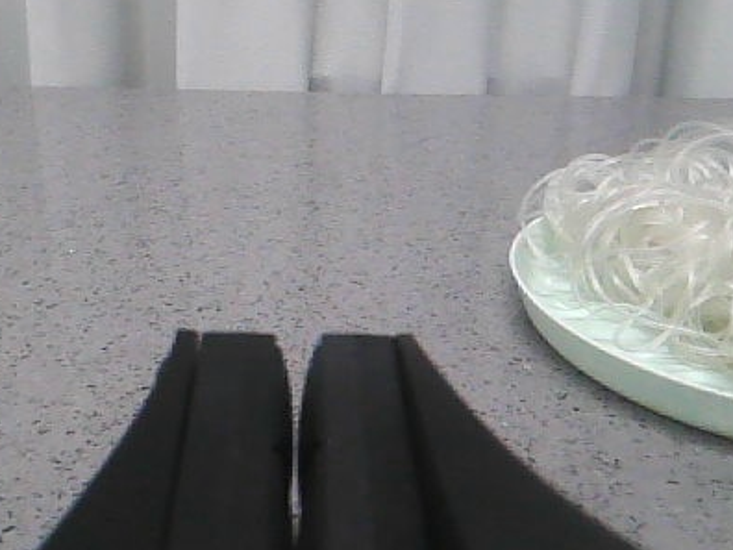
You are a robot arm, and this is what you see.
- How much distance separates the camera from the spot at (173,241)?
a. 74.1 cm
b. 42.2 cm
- b
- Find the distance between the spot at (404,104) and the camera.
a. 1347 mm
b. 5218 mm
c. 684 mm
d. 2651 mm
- c
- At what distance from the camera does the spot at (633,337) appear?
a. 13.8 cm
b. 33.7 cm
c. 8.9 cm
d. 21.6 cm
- b
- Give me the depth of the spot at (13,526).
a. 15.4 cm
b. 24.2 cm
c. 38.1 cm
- b
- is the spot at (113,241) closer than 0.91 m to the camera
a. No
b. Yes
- b
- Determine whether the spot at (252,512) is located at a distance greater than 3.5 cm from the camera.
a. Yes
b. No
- a
